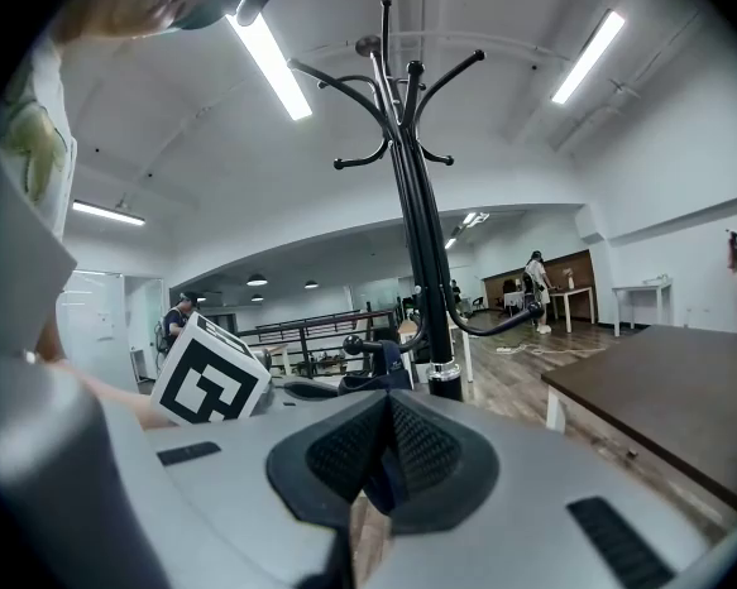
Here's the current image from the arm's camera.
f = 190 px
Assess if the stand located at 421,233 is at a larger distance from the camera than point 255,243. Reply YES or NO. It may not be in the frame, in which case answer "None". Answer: NO
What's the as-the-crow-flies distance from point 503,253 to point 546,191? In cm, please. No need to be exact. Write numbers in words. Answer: two hundred forty-six centimetres
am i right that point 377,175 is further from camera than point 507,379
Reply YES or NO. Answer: YES
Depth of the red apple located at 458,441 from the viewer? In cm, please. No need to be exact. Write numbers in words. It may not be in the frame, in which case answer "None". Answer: None
